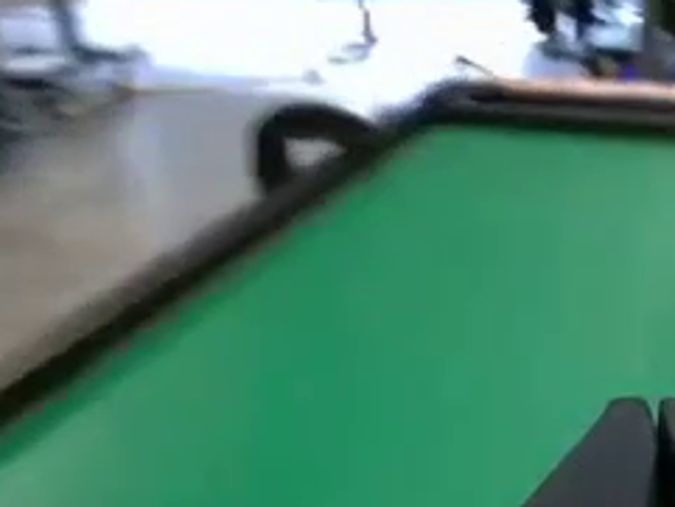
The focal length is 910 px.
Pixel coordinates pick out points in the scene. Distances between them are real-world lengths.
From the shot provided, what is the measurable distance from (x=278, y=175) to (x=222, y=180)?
239.1 cm

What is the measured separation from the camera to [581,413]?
0.372m

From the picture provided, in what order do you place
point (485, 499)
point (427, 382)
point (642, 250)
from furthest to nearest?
point (642, 250), point (427, 382), point (485, 499)

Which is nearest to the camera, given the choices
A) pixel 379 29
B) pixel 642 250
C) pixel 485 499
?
pixel 485 499

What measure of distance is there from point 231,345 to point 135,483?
0.346 feet

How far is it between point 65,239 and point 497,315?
2442mm

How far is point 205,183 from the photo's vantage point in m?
3.080

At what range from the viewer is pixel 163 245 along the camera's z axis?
265.5cm

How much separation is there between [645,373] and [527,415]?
62mm

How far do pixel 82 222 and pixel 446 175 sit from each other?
2341 millimetres

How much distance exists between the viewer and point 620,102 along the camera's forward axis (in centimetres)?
74.7

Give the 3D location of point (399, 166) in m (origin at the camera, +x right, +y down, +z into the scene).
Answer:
(0.048, -0.065, 0.692)

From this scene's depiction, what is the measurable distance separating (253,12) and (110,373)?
4.618 metres

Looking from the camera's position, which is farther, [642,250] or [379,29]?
[379,29]

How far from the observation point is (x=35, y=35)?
14.136 ft

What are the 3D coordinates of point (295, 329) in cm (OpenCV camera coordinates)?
(-1.9, 3.8, 47.6)

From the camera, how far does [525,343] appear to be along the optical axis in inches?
17.06

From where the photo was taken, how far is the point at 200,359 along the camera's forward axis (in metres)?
0.458

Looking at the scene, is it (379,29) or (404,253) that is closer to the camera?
(404,253)

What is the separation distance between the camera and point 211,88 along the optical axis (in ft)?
13.640

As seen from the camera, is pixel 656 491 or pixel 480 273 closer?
pixel 656 491

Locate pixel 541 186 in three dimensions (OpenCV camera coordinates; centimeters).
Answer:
(14.2, -4.7, 62.5)

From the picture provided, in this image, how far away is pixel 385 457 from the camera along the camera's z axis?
366 mm
